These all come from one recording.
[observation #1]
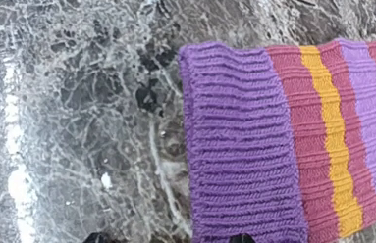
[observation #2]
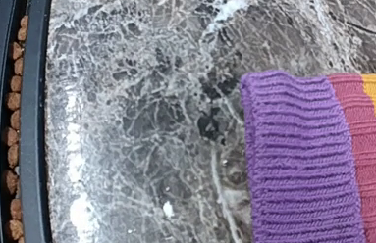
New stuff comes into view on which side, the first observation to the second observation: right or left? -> left
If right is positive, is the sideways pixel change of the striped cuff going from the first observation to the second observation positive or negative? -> positive
